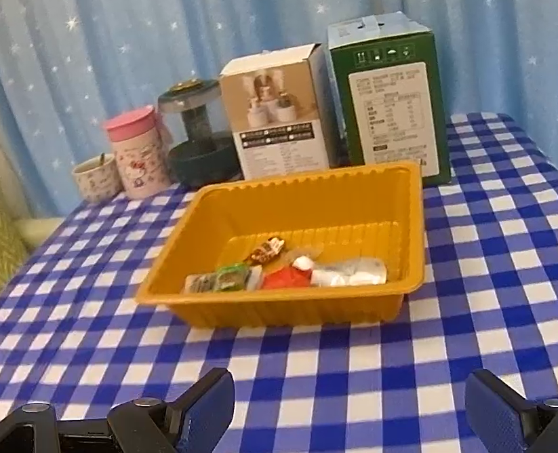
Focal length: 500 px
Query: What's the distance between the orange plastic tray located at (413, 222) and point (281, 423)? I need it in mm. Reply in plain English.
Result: A string stretched from the orange plastic tray located at (413, 222) to point (281, 423) would measure 219 mm.
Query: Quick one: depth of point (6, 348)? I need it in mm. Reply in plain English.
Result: The range from the camera to point (6, 348) is 564 mm.
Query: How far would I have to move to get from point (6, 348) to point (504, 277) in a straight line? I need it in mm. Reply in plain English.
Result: The straight-line distance between point (6, 348) and point (504, 277) is 587 mm.
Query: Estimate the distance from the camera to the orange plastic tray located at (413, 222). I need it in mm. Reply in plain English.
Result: The orange plastic tray located at (413, 222) is at a depth of 462 mm.
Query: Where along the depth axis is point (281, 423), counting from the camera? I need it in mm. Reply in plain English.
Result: The z-distance from the camera to point (281, 423) is 384 mm.
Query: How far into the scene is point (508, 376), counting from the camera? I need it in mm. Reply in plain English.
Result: Seen from the camera, point (508, 376) lies at a depth of 357 mm.
